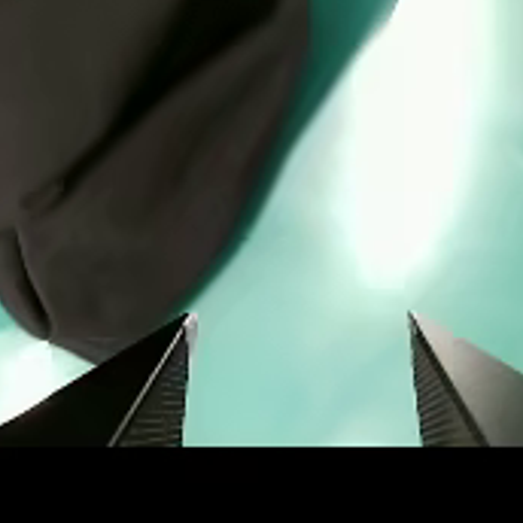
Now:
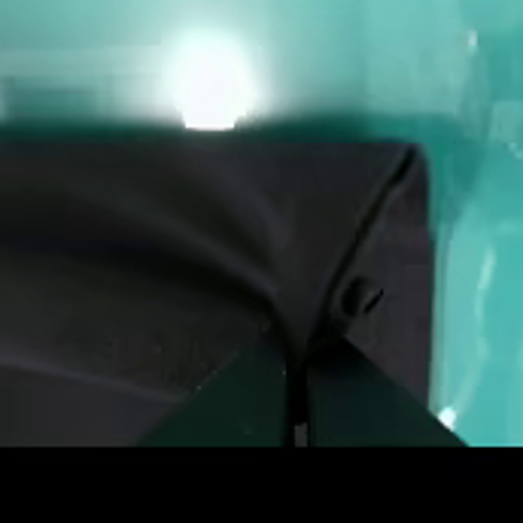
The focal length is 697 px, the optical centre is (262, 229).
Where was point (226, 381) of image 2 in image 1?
on the gripper
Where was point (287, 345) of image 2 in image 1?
on the gripper
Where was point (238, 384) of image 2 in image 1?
on the gripper
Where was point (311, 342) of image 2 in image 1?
on the gripper
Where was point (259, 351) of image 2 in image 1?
on the gripper
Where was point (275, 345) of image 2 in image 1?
on the gripper
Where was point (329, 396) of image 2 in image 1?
on the gripper
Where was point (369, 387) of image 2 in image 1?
on the gripper
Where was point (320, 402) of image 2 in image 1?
on the gripper
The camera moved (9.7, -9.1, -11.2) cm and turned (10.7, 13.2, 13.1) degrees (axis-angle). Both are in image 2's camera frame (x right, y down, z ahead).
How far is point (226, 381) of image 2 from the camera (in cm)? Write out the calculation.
Match in image 1: it moves with the camera, so can't triangulate
Depth by eye ≈ 12.7 cm
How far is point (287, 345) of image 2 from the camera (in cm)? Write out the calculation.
Match in image 1: it moves with the camera, so can't triangulate
Depth by eye ≈ 14.7 cm
